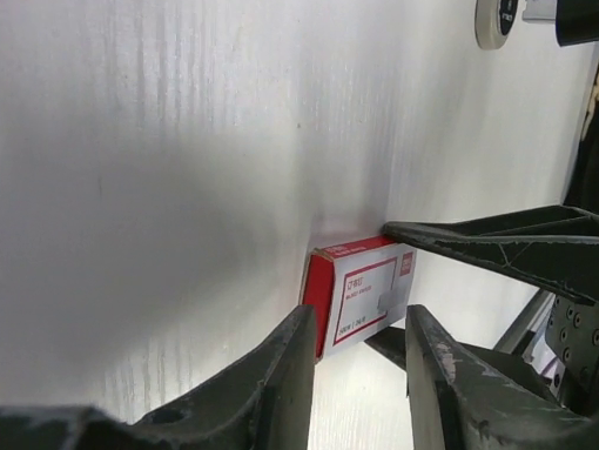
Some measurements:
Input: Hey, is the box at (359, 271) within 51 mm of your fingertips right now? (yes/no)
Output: Yes.
